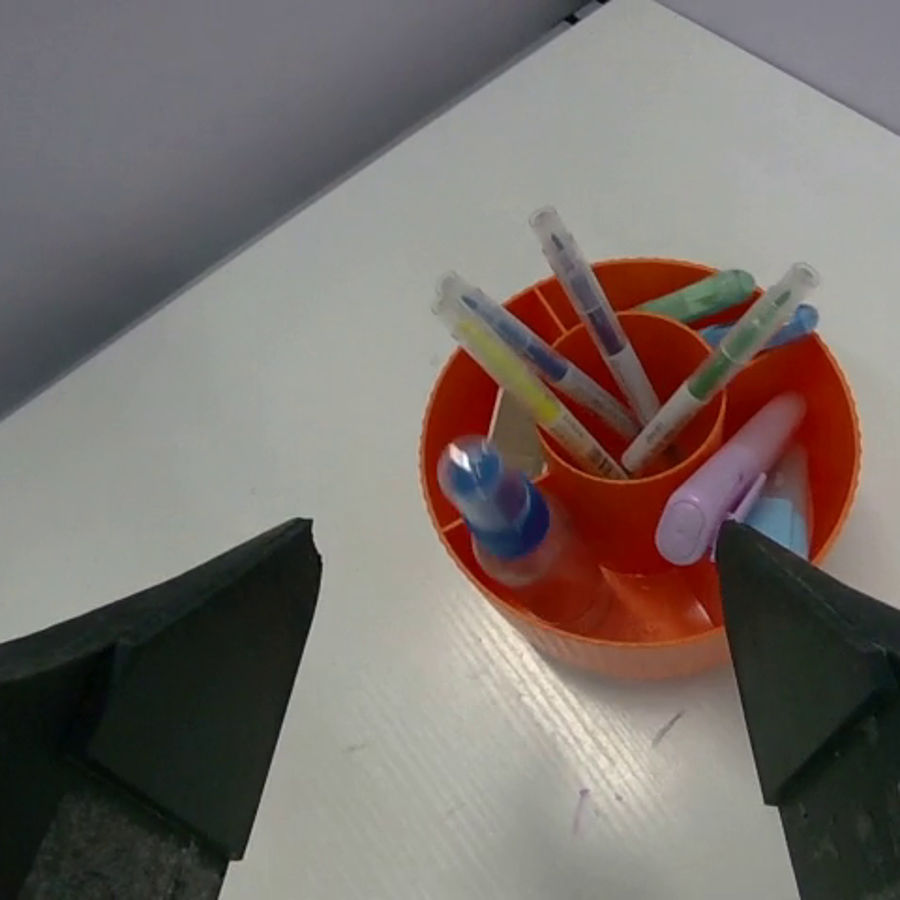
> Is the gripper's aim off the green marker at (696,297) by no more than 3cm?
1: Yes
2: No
2: No
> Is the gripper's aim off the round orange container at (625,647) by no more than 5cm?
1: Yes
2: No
2: No
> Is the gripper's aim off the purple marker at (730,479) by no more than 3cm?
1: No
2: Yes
1: No
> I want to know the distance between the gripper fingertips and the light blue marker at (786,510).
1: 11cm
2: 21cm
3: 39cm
1: 11cm
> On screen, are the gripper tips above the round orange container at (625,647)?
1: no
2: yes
2: yes
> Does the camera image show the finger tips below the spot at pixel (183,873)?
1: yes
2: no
2: no
